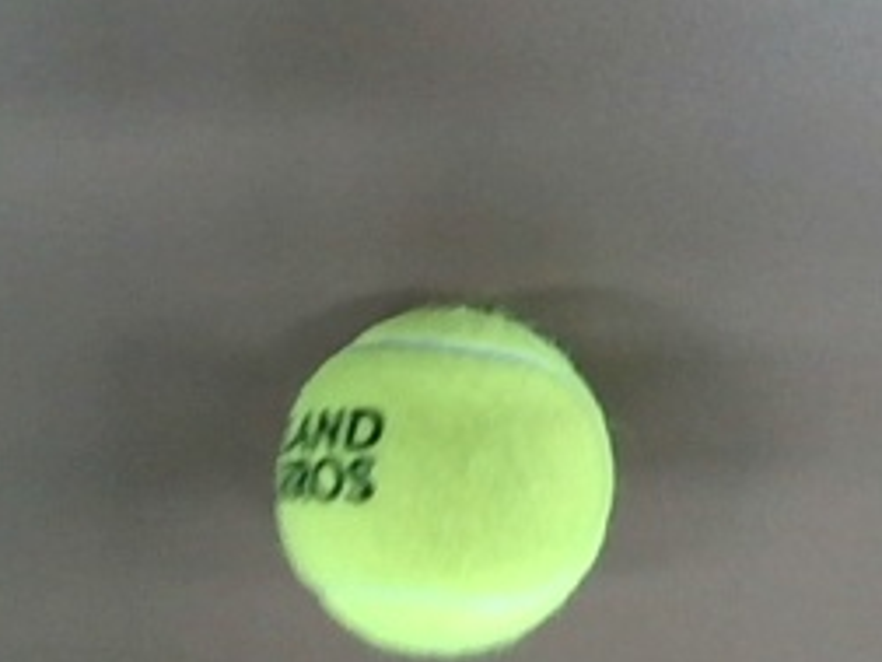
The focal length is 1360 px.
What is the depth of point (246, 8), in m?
0.293
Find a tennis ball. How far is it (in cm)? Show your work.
Position in the image: (446, 457)
Edges: (444, 309), (444, 656)
Size in pixels = 656 - 309 = 347 px
Real size ≈ 6.7 cm
Distance from the camera = focal length * real size / size in pixels = 1360 * 6.7 / 347 = 26.3 cm
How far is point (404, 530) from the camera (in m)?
0.250
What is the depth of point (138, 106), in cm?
29.8
